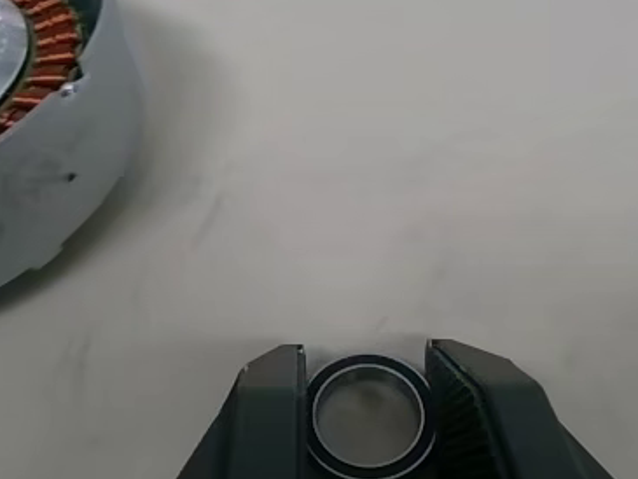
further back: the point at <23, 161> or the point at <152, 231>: point at <152, 231>
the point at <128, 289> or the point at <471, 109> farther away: point at <471, 109>
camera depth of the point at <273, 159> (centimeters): 13
